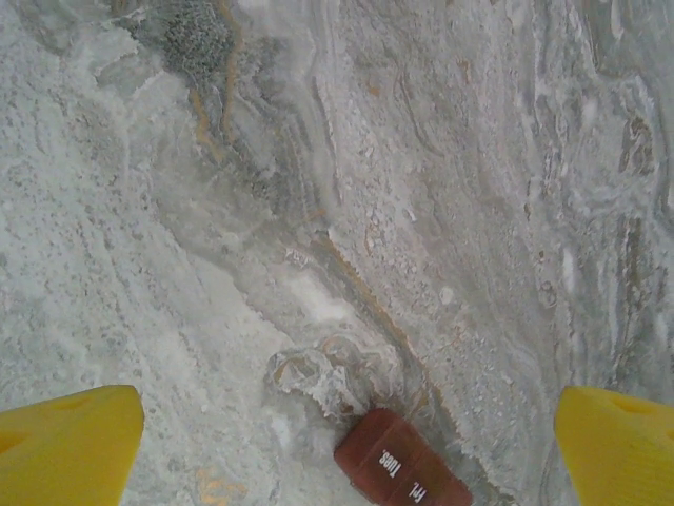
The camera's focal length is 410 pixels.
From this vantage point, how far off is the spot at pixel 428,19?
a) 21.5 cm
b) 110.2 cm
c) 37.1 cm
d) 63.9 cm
a
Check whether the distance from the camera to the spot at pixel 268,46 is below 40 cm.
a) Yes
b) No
a
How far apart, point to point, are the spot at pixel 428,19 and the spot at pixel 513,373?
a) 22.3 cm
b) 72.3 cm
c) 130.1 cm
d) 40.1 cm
a
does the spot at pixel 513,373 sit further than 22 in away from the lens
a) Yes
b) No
b
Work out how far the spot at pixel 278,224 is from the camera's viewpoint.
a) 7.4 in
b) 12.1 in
a
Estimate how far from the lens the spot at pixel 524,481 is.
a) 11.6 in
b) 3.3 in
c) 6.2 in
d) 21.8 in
a
